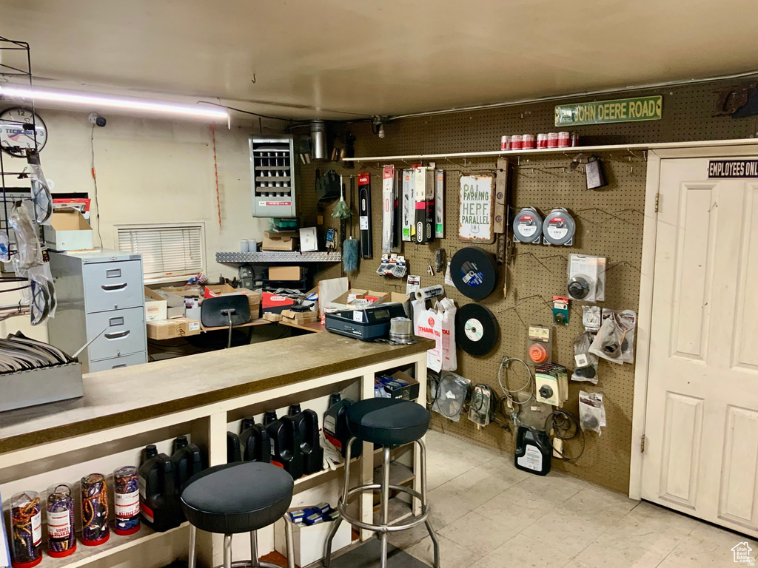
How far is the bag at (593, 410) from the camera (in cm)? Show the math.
Edges: (599, 393), (599, 435)
Physical span ≈ 23.7 cm
Span in the image = 435 - 393 = 42 px
Focal length ≈ 630 px
Distance from the camera = focal length * physical span / span in the image = 630 * 23.7 / 42 = 355.5 cm
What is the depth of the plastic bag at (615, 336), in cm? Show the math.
Edges: (614, 310), (614, 362)
Physical span ≈ 28.2 cm
Span in the image = 362 - 310 = 52 px
Distance from the camera = focal length * physical span / span in the image = 630 * 28.2 / 52 = 341.7 cm
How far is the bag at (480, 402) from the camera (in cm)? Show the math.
Edges: (485, 384), (478, 427)
Physical span ≈ 28.1 cm
Span in the image = sqrt((485 - 478)^2 + (427 - 384)^2) = 44 px
Distance from the camera = focal length * physical span / span in the image = 630 * 28.1 / 44 = 402.3 cm
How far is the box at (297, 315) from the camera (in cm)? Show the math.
Edges: (280, 313), (317, 317)
Physical span ≈ 26.7 cm
Span in the image = sqrt((317 - 280)^2 + (317 - 313)^2) = 37 px
Distance from the camera = focal length * physical span / span in the image = 630 * 26.7 / 37 = 454.6 cm
